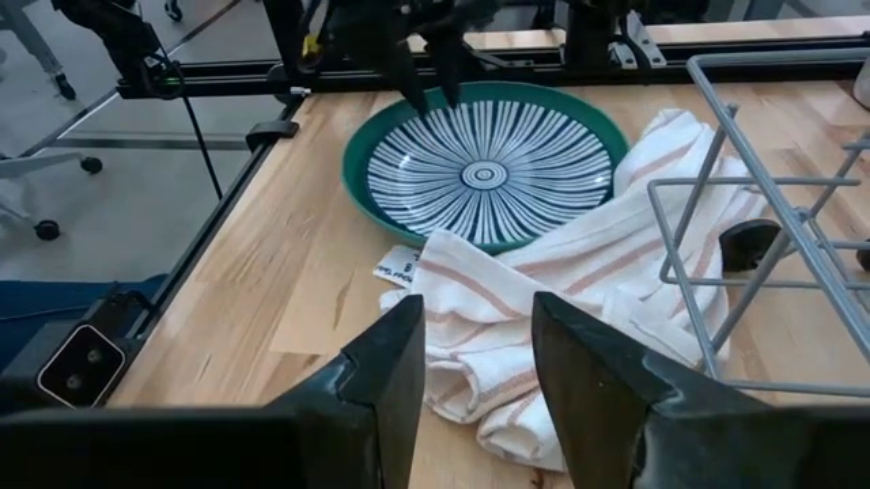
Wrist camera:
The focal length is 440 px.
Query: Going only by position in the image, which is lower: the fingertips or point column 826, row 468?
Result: point column 826, row 468
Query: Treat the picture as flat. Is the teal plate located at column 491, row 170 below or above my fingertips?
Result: above
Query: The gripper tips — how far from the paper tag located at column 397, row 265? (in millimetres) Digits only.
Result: 241
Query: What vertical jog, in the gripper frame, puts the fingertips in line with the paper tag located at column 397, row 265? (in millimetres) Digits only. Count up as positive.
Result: -82
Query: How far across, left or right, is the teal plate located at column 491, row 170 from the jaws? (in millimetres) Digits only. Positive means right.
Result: 40
